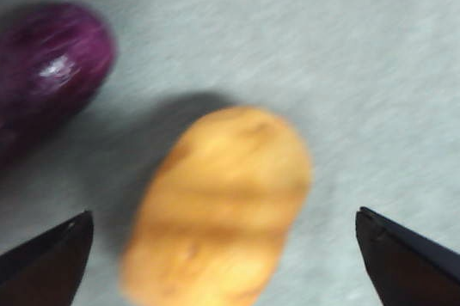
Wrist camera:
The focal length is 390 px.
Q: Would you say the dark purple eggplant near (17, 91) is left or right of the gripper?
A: Left.
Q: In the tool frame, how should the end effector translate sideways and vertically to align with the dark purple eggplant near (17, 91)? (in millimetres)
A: 77 mm to the left; 39 mm up.
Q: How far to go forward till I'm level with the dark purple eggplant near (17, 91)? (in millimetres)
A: Approx. 29 mm.
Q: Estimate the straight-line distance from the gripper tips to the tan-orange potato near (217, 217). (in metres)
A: Approx. 0.003 m.
